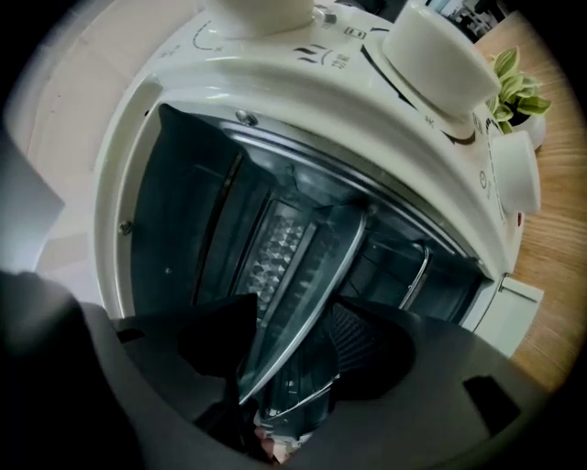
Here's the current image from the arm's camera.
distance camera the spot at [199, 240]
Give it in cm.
9.3 centimeters
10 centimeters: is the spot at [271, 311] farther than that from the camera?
yes
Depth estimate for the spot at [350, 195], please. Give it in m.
0.067 meters
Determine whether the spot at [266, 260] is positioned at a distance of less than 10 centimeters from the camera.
no
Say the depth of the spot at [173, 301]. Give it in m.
0.101 meters
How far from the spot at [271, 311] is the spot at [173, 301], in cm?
24.0 centimeters
